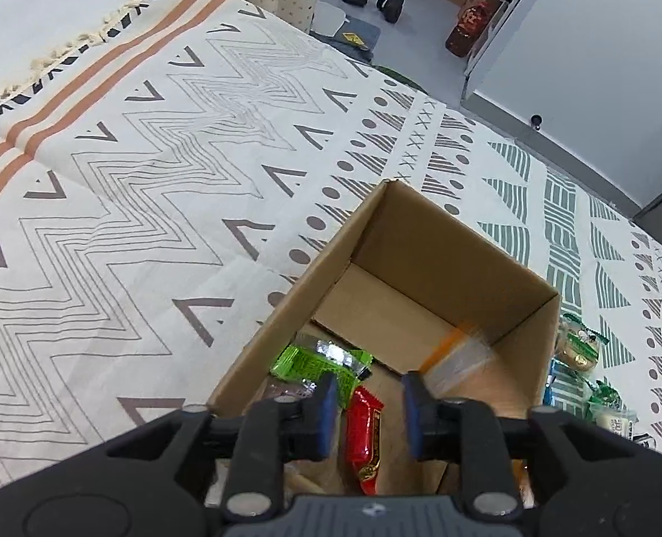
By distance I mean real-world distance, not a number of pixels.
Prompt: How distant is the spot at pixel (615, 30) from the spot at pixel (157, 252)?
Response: 149.1 cm

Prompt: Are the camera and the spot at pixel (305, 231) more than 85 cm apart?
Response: no

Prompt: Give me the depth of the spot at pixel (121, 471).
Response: 6.3 cm

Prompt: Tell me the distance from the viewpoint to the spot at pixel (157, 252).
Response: 30.9 cm

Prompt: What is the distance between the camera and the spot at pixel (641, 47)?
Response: 98.2 cm

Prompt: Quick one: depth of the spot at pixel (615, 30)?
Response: 99.0 cm

